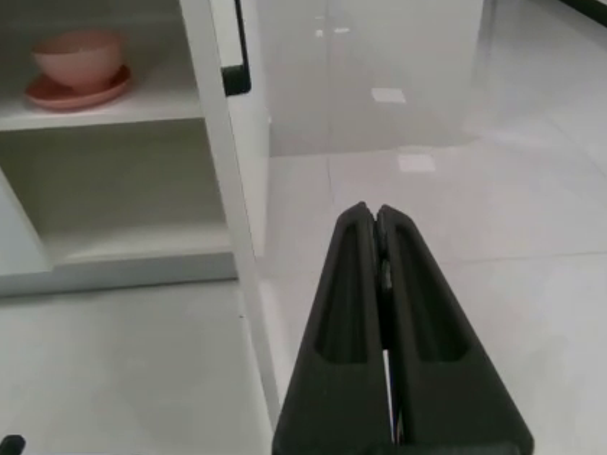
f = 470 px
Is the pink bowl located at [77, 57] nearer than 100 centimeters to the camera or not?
yes

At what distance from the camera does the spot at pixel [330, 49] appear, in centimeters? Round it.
124 centimeters

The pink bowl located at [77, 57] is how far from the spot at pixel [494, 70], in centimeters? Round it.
148 centimeters

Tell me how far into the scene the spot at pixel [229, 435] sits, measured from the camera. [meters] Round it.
0.76 meters

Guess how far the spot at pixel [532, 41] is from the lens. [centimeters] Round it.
191 centimeters

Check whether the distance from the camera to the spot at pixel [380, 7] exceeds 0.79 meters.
yes

